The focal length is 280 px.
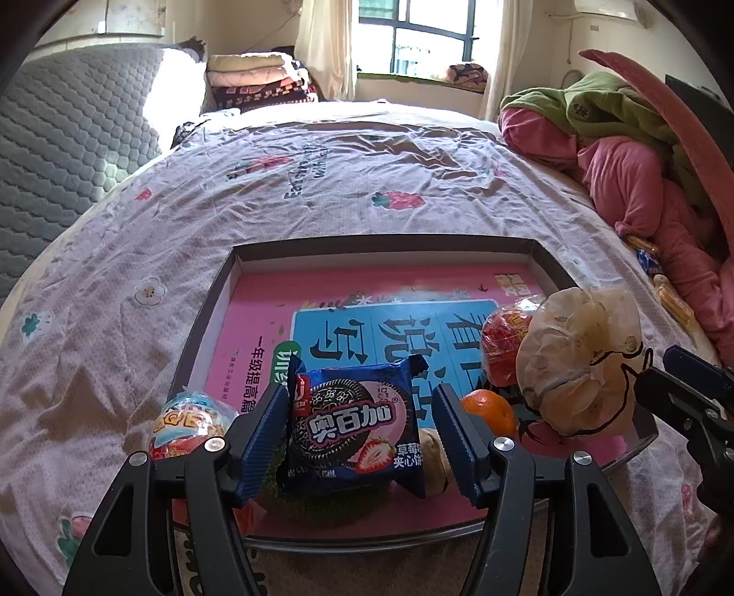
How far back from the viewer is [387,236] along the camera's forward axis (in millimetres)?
248

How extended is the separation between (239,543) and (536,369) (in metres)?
0.13

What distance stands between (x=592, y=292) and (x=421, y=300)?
135 mm

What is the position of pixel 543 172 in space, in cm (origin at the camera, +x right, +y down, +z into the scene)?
(48.8, -38.5, 57.7)

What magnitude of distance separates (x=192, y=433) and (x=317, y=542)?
0.263ft

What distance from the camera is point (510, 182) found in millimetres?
443

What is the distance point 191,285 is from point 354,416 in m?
0.21

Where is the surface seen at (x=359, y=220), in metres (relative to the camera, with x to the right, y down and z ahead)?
(-0.004, -0.111, 0.321)

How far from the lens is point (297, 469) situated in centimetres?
10.4

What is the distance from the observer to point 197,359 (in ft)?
0.55

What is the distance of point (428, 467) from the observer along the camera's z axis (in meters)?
0.11

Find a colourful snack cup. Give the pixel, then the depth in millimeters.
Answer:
(189, 423), 99 millimeters

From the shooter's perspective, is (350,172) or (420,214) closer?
(420,214)

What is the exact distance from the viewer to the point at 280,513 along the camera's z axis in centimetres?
10.3

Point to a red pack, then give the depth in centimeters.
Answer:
[504,343], 15.5 centimeters

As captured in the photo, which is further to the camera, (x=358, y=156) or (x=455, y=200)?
(x=358, y=156)

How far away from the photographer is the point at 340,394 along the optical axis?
0.385 ft

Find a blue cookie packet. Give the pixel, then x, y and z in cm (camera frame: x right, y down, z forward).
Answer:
[355, 429], at (-0.3, 4.6, 10.8)

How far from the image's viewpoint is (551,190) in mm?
418

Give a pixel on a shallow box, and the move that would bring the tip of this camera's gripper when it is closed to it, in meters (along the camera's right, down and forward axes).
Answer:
(386, 244), offset (0.021, -0.098, 0.120)
